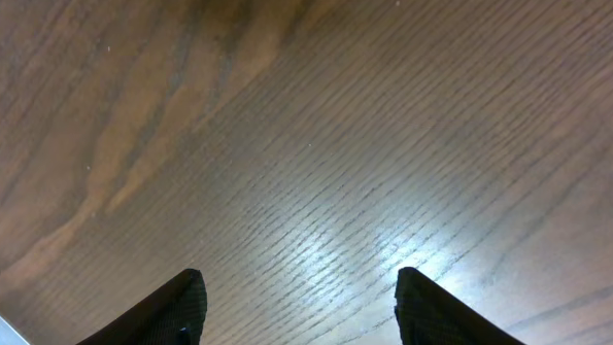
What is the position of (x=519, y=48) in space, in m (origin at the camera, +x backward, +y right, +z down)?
(-0.159, 0.100, -0.058)

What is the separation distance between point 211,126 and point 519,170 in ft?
0.537

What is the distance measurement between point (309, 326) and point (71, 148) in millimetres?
181

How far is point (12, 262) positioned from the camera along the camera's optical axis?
0.704 ft

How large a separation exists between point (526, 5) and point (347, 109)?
0.091m

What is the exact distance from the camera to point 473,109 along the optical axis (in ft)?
0.553

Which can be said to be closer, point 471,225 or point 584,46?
point 584,46

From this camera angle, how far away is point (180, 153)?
184 mm

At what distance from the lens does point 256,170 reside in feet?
0.606

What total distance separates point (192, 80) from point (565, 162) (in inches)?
7.73

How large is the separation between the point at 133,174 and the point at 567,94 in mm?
230

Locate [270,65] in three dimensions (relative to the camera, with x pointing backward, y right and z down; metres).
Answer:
(-0.167, -0.018, -0.054)

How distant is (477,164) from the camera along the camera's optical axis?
0.581ft

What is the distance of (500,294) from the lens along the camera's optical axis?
0.659 feet

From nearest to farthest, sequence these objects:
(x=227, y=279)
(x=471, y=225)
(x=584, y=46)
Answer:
1. (x=584, y=46)
2. (x=471, y=225)
3. (x=227, y=279)

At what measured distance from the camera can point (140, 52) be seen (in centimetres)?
16.8

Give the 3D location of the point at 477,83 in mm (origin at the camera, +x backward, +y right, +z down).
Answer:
(-165, 83, -43)

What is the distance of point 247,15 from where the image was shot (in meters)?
0.160

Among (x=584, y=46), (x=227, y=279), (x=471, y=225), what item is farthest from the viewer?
(x=227, y=279)

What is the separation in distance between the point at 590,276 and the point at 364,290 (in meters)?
0.127

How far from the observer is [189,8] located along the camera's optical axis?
0.160 metres

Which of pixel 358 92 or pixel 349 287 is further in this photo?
pixel 349 287

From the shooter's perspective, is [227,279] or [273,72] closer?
[273,72]
